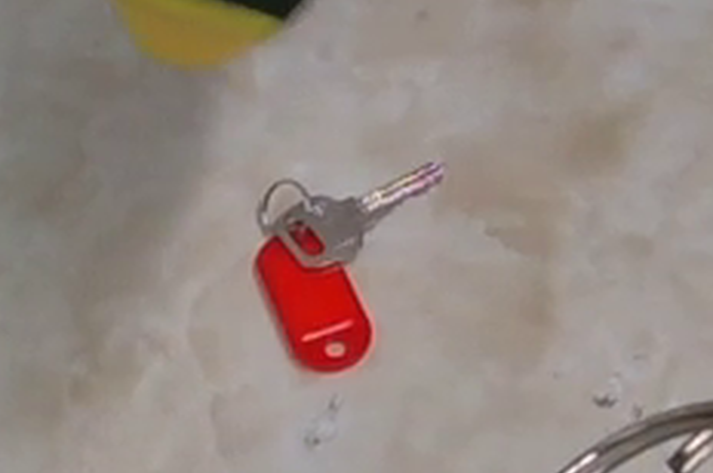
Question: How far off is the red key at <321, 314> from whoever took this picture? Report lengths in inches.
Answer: Approx. 13 in.

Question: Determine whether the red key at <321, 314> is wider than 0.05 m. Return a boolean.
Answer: False

